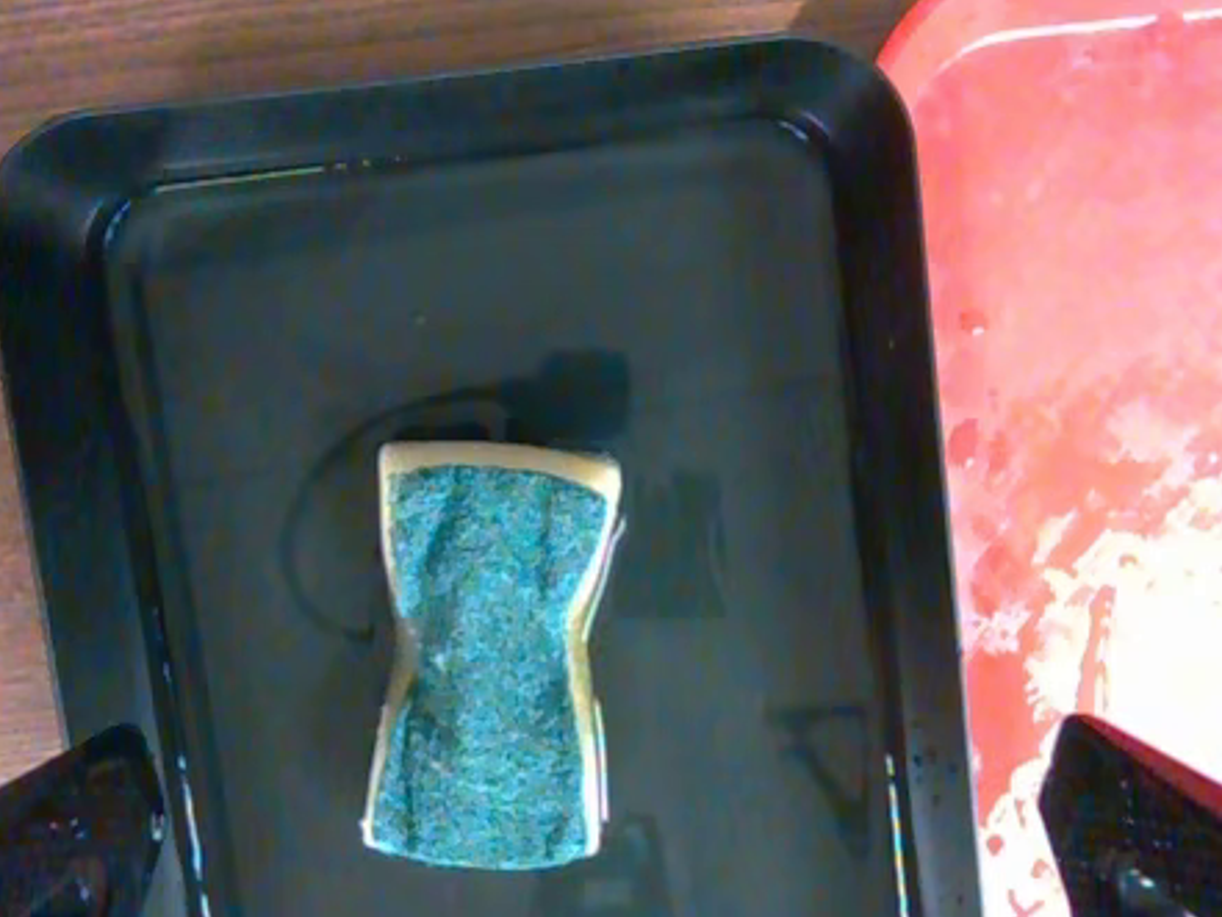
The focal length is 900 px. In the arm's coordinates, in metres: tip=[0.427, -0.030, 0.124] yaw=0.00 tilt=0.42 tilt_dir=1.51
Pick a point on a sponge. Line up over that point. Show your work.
Sponge: at (500, 511)
Spot straight below the gripper: (592, 585)
Error right in the picture ≈ -0.020 m
Error up in the picture ≈ 0.017 m
Picture right, in the arm's axes = (cos(yaw), sin(yaw)) = (cos(0.00), sin(0.00)) = (1.000, 0.000)
Picture up, in the arm's axes = (-sin(yaw), cos(yaw)) = (0.000, 1.000)
Move = error right × picture right + error up × picture up = -0.020 × (1.000, 0.000) + 0.017 × (0.000, 1.000) = (-0.020, 0.017) m
Goal = tip + move = (0.427, -0.030) + (-0.020, 0.017) = (0.407, -0.013) m
Distance to move = √((-0.020)² + 0.017²) = 0.026 m
Lined up already (within 0.02 m)? 0.026 ≥ 0.02, so no
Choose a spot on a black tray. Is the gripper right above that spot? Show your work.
Black tray: at (572, 256)
Spot straight below the gripper: (592, 585)
Error right in the picture ≈ -0.005 m
Error up in the picture ≈ 0.077 m
Picture right, in the arm's axes = (cos(yaw), sin(yaw)) = (cos(0.00), sin(0.00)) = (1.000, 0.000)
Picture up, in the arm's axes = (-sin(yaw), cos(yaw)) = (0.000, 1.000)
Move = error right × picture right + error up × picture up = -0.005 × (1.000, 0.000) + 0.077 × (0.000, 1.000) = (-0.005, 0.077) m
Goal = tip + move = (0.427, -0.030) + (-0.005, 0.077) = (0.422, 0.047) m
Distance to move = √((-0.005)² + 0.077²) = 0.077 m
Lined up (within 0.02 m)? 0.077 ≥ 0.02, so no
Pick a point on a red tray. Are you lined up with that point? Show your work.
Red tray: at (1206, 114)
Spot straight below the gripper: (592, 585)
Error right in the picture ≈ 0.156 m
Error up in the picture ≈ 0.116 m
Picture right, in the arm's axes = (cos(yaw), sin(yaw)) = (cos(0.00), sin(0.00)) = (1.000, 0.000)
Picture up, in the arm's axes = (-sin(yaw), cos(yaw)) = (0.000, 1.000)
Move = error right × picture right + error up × picture up = 0.156 × (1.000, 0.000) + 0.116 × (0.000, 1.000) = (0.156, 0.116) m
Goal = tip + move = (0.427, -0.030) + (0.156, 0.116) = (0.583, 0.086) m
Distance to move = √(0.156² + 0.116²) = 0.194 m
Lined up (within 0.02 m)? 0.194 ≥ 0.02, so no
